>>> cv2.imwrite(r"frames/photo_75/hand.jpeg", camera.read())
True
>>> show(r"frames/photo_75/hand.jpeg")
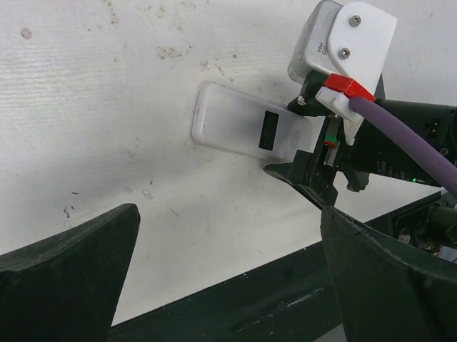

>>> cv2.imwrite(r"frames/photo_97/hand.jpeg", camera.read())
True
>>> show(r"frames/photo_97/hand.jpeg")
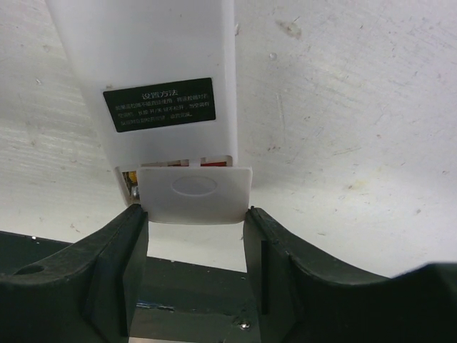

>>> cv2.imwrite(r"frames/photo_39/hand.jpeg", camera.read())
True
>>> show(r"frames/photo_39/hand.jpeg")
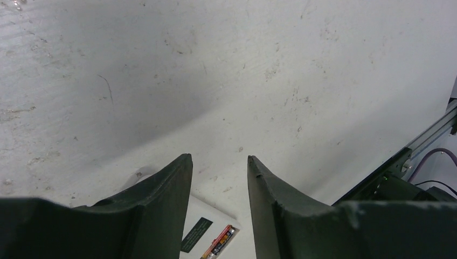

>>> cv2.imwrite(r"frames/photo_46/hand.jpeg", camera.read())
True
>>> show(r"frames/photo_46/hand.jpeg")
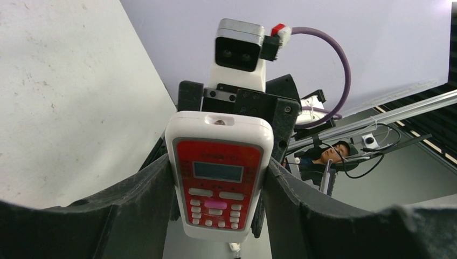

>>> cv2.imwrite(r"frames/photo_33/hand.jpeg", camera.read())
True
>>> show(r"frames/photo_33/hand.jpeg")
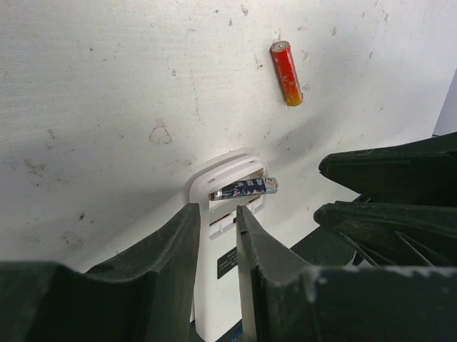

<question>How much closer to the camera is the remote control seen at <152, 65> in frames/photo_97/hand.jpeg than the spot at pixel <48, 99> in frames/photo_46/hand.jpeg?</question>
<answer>0.226 m.</answer>
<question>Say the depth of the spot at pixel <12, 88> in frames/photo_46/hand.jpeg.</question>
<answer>0.282 m.</answer>
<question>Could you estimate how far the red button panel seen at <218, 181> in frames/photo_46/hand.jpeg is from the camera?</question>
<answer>0.136 m.</answer>
